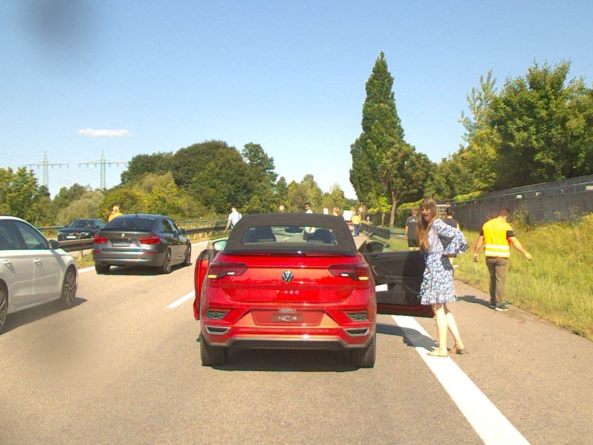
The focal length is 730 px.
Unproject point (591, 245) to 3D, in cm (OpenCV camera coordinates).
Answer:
(772, 57, 1875)

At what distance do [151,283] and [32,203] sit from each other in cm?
6161

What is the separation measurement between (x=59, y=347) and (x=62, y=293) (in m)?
3.13

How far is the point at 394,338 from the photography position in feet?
30.3

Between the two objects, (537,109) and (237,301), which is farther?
(537,109)

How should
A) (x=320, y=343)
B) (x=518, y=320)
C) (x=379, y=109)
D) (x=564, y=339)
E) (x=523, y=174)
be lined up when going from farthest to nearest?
(x=379, y=109)
(x=523, y=174)
(x=518, y=320)
(x=564, y=339)
(x=320, y=343)

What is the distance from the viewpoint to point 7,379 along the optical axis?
6.82 metres

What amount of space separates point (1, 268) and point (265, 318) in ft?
13.6

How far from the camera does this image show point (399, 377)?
697 cm

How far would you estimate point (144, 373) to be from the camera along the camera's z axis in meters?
7.24

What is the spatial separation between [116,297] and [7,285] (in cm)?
415

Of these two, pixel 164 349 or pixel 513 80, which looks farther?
pixel 513 80

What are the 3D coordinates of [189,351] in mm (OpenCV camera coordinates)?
(-1222, 1397, 8323)

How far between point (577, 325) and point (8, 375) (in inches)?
292

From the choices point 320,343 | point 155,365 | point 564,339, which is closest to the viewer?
point 320,343

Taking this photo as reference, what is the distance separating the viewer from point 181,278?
17502 millimetres

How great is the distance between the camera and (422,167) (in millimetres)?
52807

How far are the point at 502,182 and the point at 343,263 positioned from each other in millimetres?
31428

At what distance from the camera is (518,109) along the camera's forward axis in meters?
29.8

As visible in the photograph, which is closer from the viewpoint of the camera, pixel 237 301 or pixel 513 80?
pixel 237 301

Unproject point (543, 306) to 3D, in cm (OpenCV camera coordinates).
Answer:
(408, 132, 1186)

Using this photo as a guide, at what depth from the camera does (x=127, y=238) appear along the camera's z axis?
17.9 metres

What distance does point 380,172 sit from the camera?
56.0 m
